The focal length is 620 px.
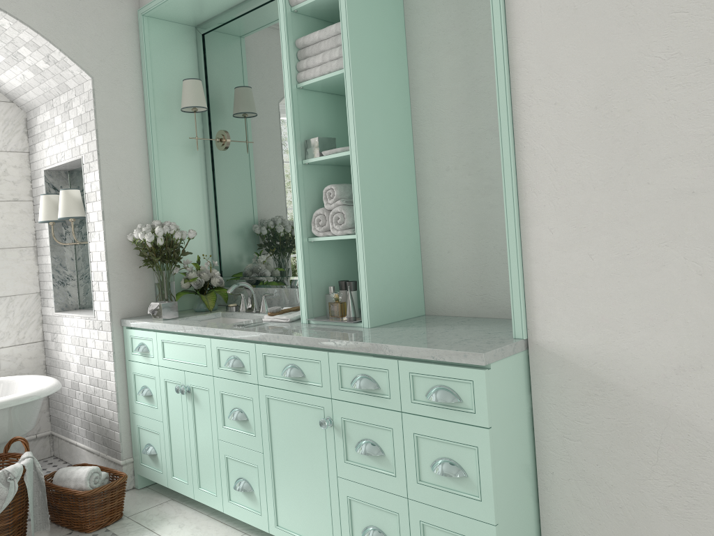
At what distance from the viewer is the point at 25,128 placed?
16.0 feet

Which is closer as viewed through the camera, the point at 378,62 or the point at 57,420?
the point at 378,62

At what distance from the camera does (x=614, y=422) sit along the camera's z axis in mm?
2204

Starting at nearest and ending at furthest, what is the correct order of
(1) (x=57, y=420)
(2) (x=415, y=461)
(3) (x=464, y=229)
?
(2) (x=415, y=461) < (3) (x=464, y=229) < (1) (x=57, y=420)

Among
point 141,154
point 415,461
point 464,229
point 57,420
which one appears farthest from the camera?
point 57,420

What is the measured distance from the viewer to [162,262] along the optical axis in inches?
160

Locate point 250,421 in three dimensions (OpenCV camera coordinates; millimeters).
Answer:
(-553, 934, 3211)

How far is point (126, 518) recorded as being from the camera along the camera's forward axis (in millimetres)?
3689

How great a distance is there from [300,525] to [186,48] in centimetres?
332

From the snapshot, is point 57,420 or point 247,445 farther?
point 57,420

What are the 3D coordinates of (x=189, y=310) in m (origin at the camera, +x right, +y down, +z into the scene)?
(-1.18, 0.49, 4.36)

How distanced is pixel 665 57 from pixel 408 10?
1.56m

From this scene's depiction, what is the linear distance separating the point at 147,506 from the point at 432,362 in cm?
245

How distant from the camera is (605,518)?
2.25m

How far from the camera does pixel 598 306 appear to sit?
7.28 feet

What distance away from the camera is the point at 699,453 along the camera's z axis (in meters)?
2.02

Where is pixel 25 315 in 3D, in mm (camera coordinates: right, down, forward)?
(-2590, 576, 4827)

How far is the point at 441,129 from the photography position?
124 inches

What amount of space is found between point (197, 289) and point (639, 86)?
3.07 meters

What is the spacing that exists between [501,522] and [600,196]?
1.23 m

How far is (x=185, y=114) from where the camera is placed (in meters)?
4.49

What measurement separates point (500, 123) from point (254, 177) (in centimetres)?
220

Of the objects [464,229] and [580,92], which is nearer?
[580,92]
